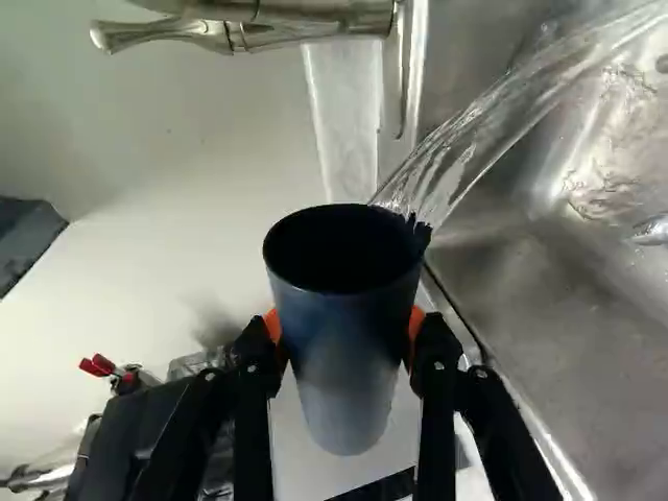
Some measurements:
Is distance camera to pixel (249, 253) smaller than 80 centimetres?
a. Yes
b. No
a. Yes
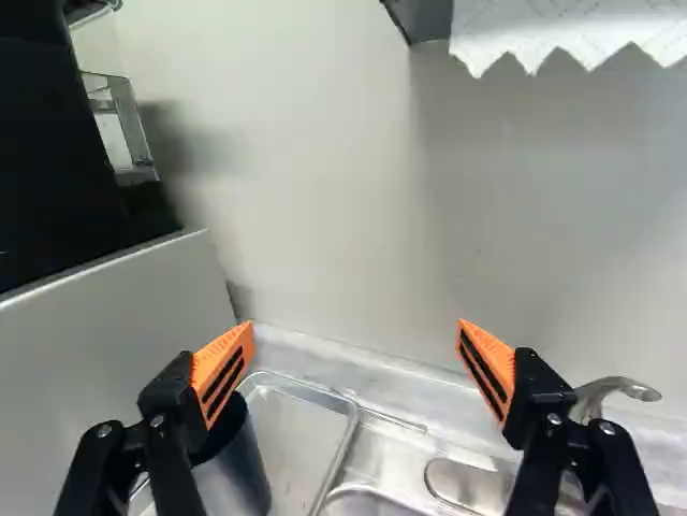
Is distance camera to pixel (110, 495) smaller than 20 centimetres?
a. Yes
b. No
a. Yes
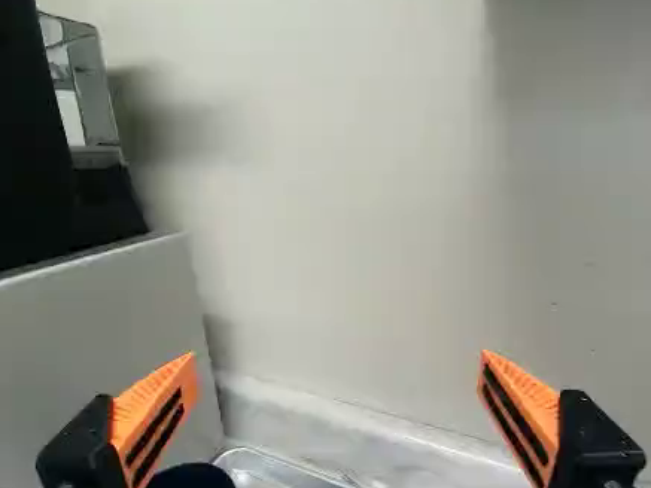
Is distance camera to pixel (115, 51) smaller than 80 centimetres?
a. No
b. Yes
b. Yes
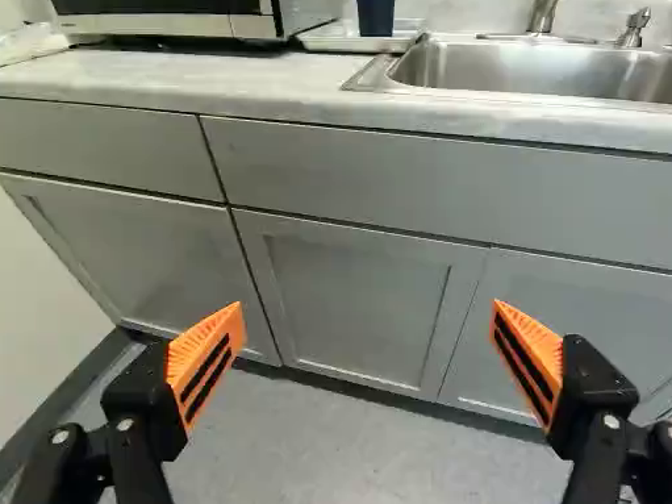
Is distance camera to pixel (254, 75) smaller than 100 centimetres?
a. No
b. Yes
b. Yes
